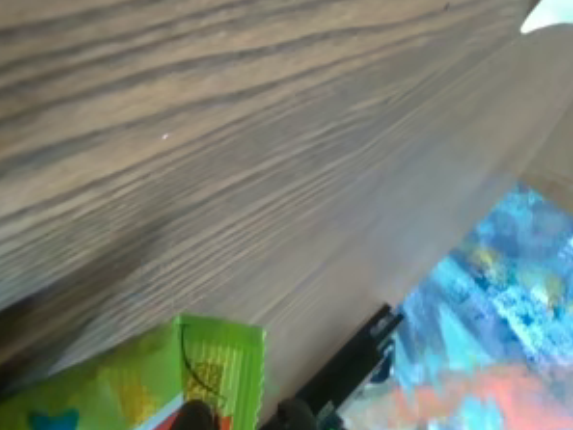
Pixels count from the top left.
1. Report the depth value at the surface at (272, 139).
About 0.15 meters.
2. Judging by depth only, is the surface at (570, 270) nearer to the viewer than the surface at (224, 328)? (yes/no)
no
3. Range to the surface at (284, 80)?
It's 0.14 meters away.
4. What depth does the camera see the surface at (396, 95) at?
Depth: 0.21 meters.
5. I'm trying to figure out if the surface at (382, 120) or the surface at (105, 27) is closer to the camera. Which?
The surface at (105, 27) is nearer.
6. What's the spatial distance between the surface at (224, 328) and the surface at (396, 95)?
Best guess: 0.11 meters.
